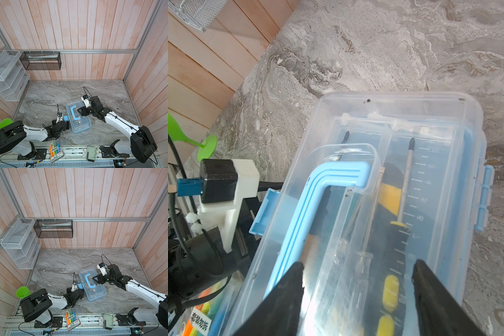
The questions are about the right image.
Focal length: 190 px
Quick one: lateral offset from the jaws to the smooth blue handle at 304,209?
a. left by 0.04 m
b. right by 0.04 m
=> a. left by 0.04 m
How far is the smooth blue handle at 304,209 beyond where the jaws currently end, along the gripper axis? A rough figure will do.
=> 0.06 m.
